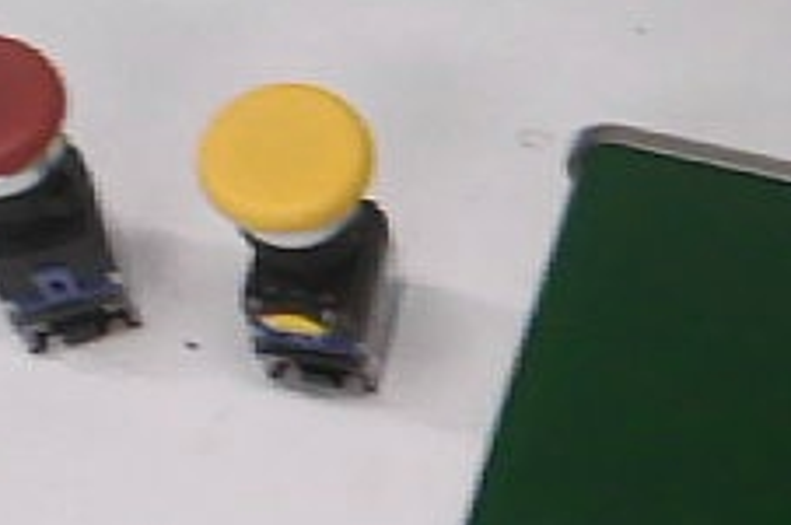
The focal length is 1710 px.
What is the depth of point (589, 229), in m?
0.37
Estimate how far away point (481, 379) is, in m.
0.43
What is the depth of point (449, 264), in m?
0.45
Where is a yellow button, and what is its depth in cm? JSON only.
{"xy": [288, 155], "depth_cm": 37.1}
